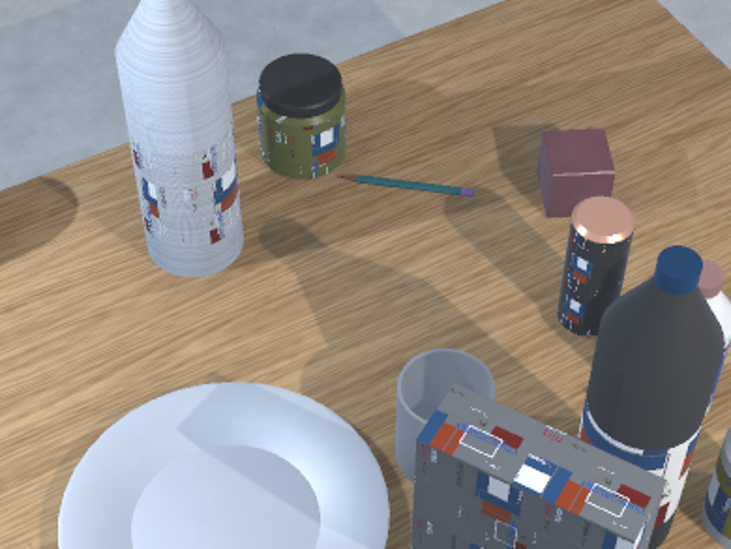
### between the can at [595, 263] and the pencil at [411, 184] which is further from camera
pencil

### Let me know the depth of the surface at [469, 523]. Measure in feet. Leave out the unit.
3.5

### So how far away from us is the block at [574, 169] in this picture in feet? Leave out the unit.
4.6

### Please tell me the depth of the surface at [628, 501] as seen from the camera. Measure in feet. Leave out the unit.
3.3

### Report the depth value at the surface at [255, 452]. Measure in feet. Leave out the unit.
4.1

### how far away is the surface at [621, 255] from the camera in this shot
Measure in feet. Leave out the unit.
4.1

